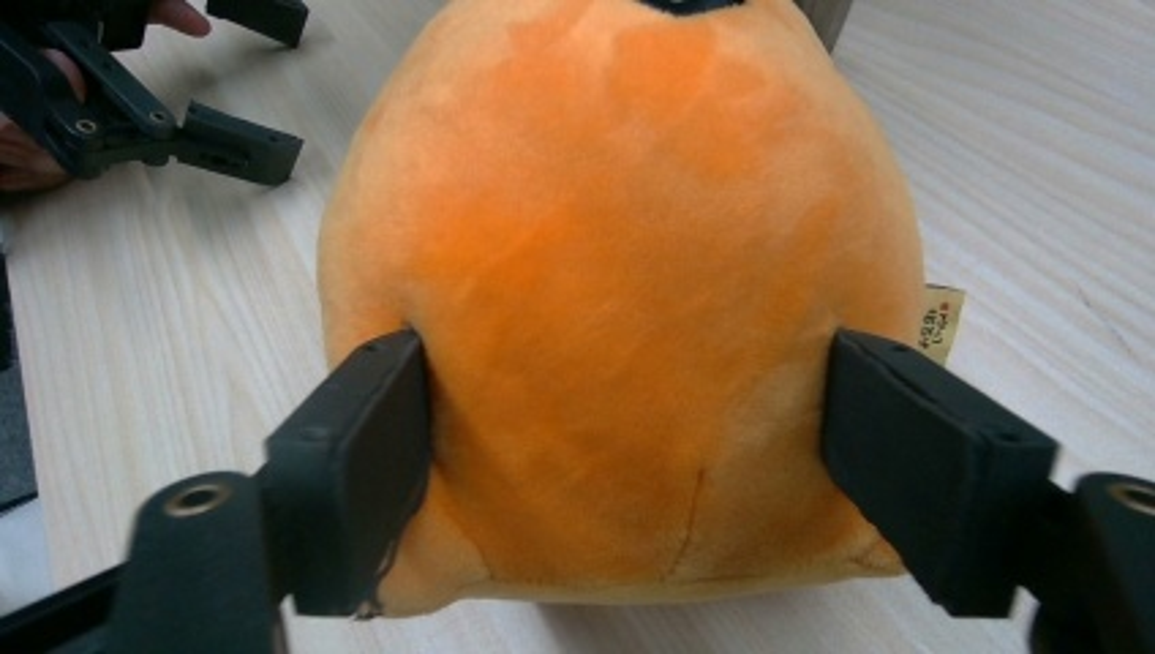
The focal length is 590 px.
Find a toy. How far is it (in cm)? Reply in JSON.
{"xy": [619, 213], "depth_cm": 7.8}
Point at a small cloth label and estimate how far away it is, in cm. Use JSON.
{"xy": [943, 298], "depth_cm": 13.4}
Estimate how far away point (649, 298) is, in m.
0.079
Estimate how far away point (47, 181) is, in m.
0.261
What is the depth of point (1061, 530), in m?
0.062
